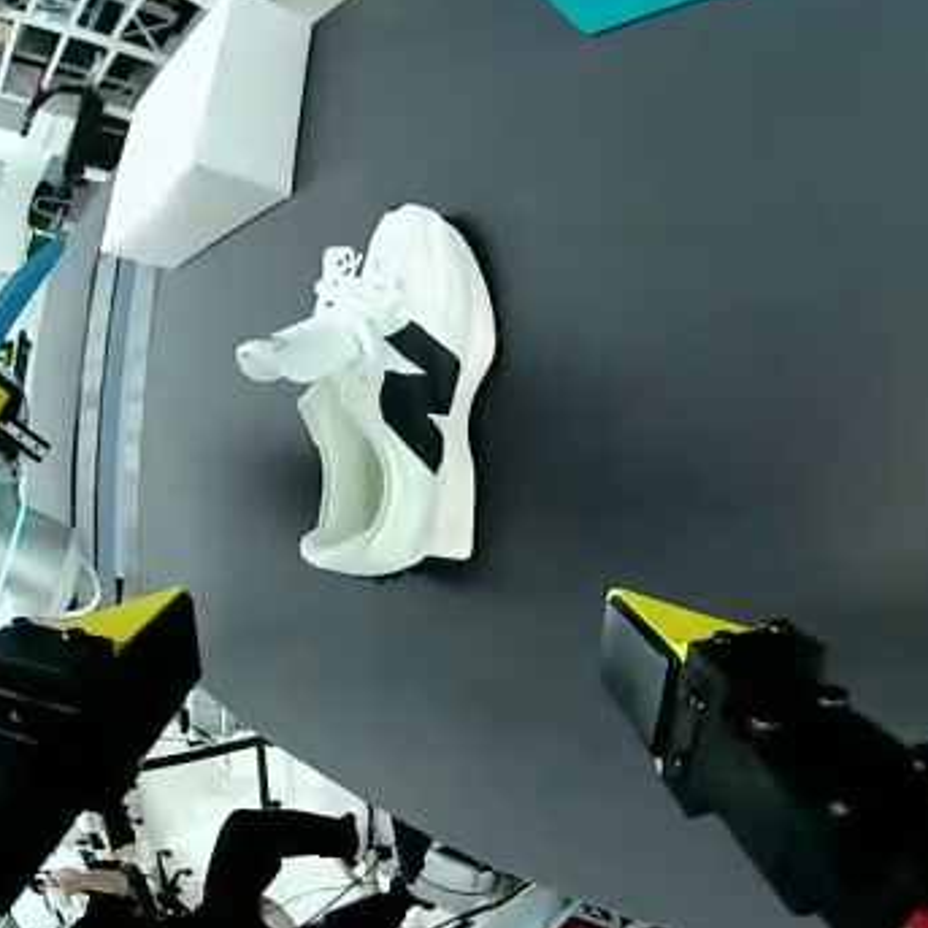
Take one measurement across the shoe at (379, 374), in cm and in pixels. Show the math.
Real size ≈ 24.8 cm
Edges: (338, 251), (440, 559)
Size in pixels = sqrt((440 - 338)^2 + (559 - 251)^2) = 324 px
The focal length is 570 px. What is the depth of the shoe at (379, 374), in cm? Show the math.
Distance from the camera = focal length * real size / size in pixels = 570 * 24.8 / 324 = 43.6 cm
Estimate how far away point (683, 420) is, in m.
0.317
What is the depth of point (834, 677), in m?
0.221
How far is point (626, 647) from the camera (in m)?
0.093
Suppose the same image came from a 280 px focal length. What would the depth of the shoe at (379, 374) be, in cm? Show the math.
Distance from the camera = focal length * real size / size in pixels = 280 * 24.8 / 324 = 21.4 cm
